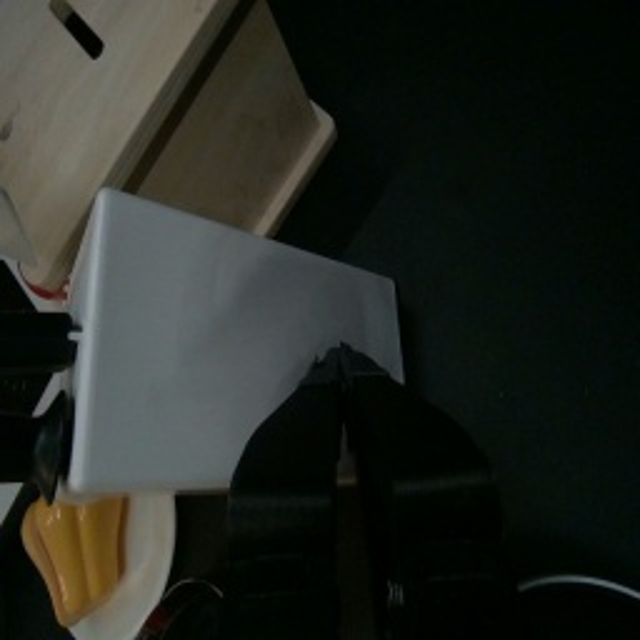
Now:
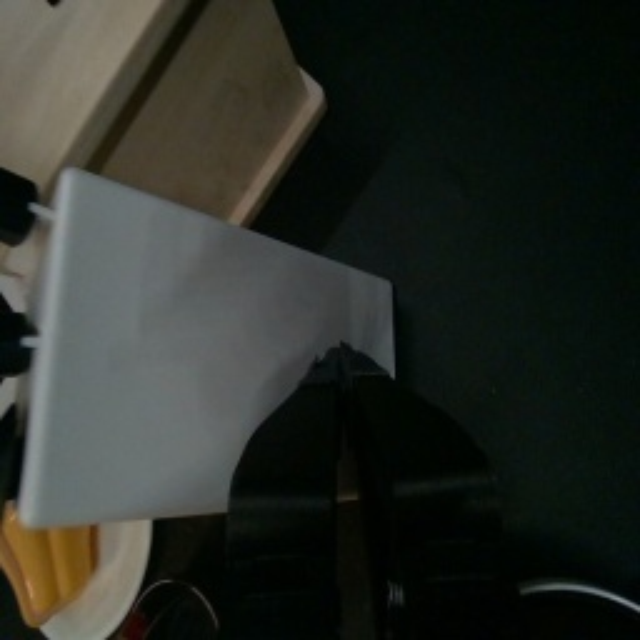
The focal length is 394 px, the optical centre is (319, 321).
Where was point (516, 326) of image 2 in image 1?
[520, 332]
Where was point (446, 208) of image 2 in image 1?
[450, 224]
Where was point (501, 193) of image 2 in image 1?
[503, 207]
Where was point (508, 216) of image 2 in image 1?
[510, 228]
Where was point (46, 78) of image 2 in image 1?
[87, 120]
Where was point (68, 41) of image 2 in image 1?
[106, 87]
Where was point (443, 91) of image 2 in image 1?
[446, 115]
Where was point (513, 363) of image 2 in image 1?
[518, 368]
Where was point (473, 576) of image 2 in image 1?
on the gripper
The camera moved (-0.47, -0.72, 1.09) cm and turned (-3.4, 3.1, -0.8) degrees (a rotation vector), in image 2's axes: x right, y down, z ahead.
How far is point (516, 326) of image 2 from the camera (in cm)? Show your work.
Same point in image 1: (520, 332)
Lens distortion: small
Corrected for the turn = (520, 332) rotated by (3.4, -3.1, 0.8) degrees = (494, 311)
Shift in x = 494 - 516 = -22 px
Pixels from centre = 494 - 319 = 175 px
Depth = (focal length · move right - pixels from centre · move ahead) / shift = (394 · (-0.47) - 175 · 1.09) / (-22) = (-185.18 - 190.75) / (-22) = -375.93 / (-22) = 17.1 cm
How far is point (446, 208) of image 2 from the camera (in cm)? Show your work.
Same point in image 1: (450, 224)
Lens distortion: small, but non-square pixels can throw off triangulation
Depth by eye ≈ 19.1 cm
